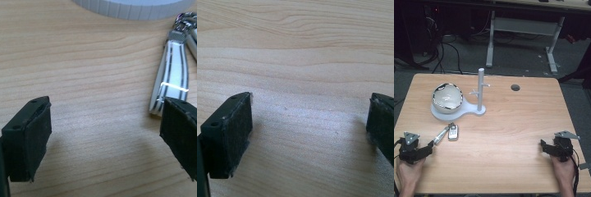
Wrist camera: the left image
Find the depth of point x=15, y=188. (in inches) It's about 3.7in away.
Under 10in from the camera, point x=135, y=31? yes
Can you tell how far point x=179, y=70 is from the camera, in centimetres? About 12.2cm from the camera.
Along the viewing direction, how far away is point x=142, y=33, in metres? Estimated at 0.169m.
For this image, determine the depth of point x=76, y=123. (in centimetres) About 11.7cm from the camera.
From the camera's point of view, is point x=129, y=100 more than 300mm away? no
